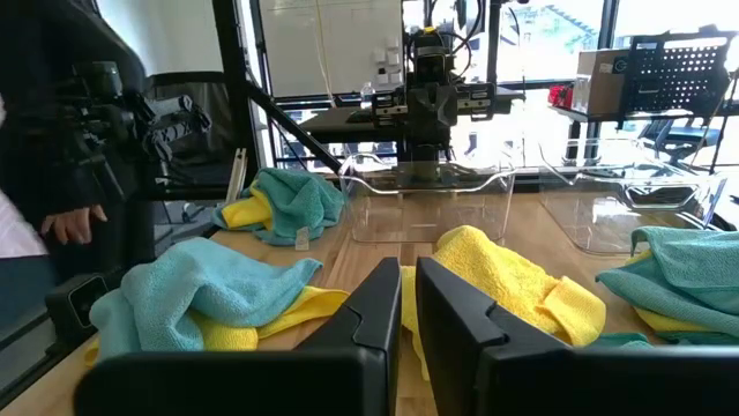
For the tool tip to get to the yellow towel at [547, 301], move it 5.0 inches to the right, 4.7 inches down and 6.2 inches forward.
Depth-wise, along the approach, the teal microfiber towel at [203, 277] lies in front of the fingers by 6.9 inches.
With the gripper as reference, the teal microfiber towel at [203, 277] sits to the left.
